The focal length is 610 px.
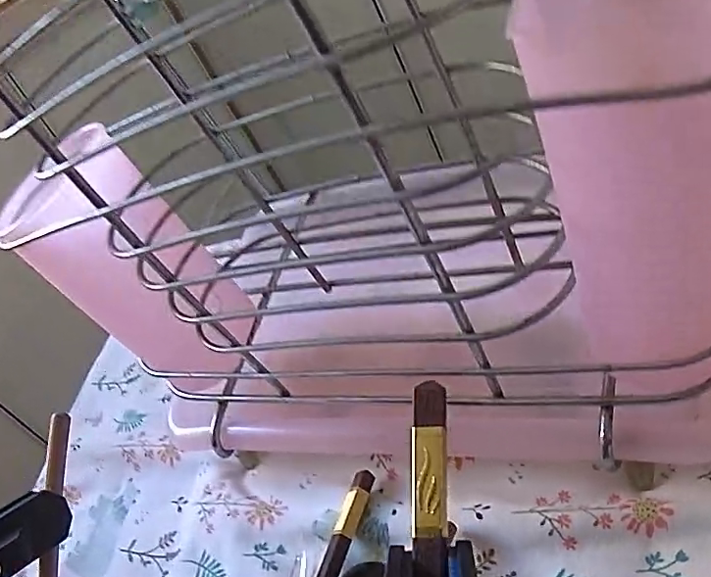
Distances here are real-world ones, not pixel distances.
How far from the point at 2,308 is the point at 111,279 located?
66.1cm

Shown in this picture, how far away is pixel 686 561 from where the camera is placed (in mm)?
170

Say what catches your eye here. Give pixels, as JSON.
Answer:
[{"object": "rack", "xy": [336, 136]}, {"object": "gold band", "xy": [427, 481]}]

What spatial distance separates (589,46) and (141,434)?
0.320 m

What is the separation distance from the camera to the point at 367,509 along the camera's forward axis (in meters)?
0.238

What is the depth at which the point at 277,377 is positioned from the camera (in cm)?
24.6

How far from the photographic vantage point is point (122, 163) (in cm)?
22.8

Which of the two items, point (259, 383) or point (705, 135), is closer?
point (705, 135)

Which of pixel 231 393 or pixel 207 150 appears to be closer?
pixel 231 393

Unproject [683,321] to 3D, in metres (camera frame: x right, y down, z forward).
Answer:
(0.090, 0.006, 0.151)

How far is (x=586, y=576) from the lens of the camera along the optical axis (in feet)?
0.597

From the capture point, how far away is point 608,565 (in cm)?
18.2

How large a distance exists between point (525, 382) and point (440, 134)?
0.908m

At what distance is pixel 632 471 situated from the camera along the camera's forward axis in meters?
0.206

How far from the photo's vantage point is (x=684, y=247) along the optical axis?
0.132m

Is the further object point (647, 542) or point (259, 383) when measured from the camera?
point (259, 383)

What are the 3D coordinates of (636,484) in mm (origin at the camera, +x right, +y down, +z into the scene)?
(106, 72, 202)

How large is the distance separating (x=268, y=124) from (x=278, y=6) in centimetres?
26.9
